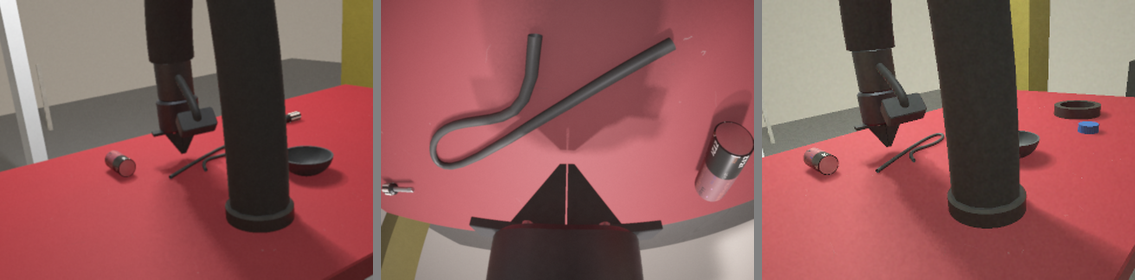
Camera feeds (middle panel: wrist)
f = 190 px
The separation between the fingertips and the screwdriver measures 27.3 cm.
